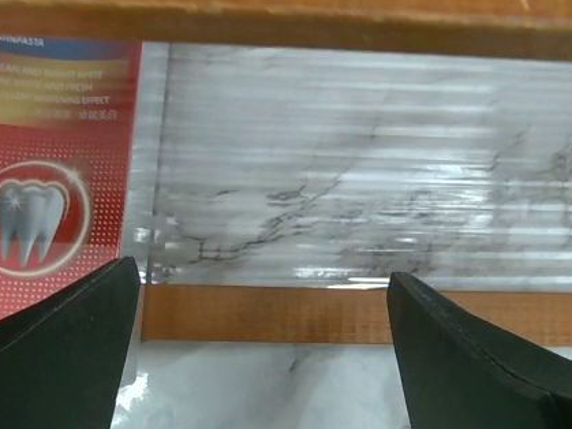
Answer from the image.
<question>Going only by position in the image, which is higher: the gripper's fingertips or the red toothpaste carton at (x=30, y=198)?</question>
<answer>The red toothpaste carton at (x=30, y=198)</answer>
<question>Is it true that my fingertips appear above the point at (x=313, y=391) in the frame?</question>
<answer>Yes</answer>
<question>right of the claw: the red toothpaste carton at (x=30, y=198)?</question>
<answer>No</answer>
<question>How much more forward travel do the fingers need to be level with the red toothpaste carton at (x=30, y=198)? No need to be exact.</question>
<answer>22mm</answer>
